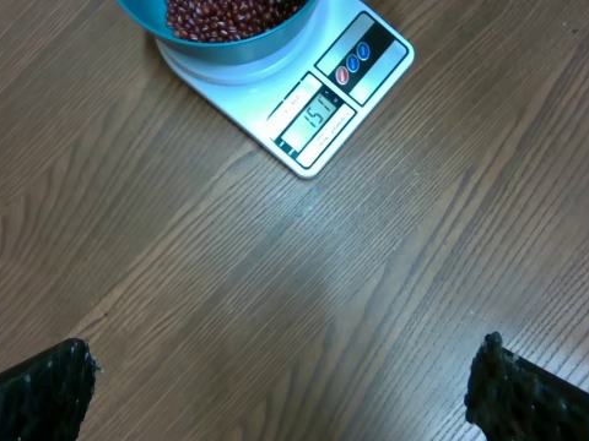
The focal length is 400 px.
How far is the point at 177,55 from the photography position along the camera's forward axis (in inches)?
12.61

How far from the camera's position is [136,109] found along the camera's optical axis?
366 mm

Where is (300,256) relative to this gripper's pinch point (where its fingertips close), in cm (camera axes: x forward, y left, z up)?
(25.0, -0.7, 0.3)

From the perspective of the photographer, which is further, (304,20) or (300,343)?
(300,343)

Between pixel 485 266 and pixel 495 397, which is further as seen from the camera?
pixel 485 266

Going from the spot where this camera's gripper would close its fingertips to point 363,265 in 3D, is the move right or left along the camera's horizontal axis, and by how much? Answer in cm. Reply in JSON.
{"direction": "right", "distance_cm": 6.2}

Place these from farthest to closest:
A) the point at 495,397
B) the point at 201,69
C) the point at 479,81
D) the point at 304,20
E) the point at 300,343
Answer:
the point at 479,81 → the point at 300,343 → the point at 201,69 → the point at 304,20 → the point at 495,397

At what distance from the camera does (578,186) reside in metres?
0.35

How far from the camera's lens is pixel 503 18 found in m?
0.37

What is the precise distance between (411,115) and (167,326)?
284mm

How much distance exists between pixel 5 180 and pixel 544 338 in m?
0.49

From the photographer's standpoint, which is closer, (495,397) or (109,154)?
(495,397)

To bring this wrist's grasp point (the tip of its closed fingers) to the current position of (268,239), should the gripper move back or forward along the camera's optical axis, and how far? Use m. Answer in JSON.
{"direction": "forward", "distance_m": 0.253}

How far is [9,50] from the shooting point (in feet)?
1.23

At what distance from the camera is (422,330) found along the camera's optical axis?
0.34m

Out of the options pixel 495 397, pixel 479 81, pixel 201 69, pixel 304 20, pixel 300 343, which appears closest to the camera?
pixel 495 397

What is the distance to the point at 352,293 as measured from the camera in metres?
0.34

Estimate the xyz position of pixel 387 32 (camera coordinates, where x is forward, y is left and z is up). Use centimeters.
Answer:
(34.8, -8.1, 16.4)

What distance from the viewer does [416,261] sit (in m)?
0.34

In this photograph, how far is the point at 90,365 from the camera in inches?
3.70

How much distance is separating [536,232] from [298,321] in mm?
218

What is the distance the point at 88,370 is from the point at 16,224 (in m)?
0.33

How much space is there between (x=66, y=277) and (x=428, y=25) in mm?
400

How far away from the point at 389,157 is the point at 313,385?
0.21m

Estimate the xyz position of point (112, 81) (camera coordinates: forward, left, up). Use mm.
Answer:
(370, 171, 131)

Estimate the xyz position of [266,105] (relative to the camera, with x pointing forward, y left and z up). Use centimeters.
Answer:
(34.0, 2.4, 9.8)

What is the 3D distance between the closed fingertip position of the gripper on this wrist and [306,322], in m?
0.25
